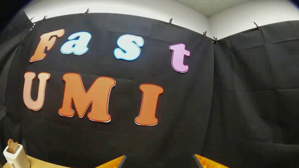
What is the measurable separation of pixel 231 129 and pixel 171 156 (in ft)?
1.573

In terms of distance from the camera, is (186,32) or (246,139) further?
(186,32)

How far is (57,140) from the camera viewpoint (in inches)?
21.44

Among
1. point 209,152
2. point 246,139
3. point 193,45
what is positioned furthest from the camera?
point 193,45

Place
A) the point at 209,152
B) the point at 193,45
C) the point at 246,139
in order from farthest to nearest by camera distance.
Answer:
the point at 193,45 > the point at 209,152 > the point at 246,139

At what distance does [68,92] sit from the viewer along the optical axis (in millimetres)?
627

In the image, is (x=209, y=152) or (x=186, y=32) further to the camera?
(x=186, y=32)

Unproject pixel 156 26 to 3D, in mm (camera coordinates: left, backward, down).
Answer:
(-47, -884, -520)

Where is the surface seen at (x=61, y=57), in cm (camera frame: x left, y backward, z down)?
(56.3, -64.8, -22.4)

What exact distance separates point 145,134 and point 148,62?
1.722 feet

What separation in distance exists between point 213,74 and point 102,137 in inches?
37.37

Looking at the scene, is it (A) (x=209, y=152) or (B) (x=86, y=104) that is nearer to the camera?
(B) (x=86, y=104)

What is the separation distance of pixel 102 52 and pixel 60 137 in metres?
0.659

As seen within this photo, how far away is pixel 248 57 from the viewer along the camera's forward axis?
0.647 m

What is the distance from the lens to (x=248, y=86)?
0.612 metres

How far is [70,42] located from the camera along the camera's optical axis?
0.678 m

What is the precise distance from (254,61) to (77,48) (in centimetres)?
113.5

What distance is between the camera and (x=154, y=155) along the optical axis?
698 mm

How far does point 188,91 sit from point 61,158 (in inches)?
40.54

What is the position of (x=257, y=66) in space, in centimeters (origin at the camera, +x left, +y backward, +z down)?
(-66.6, -57.3, -17.7)

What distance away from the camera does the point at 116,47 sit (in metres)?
0.762

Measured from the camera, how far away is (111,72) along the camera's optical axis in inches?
28.55

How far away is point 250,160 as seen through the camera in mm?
402
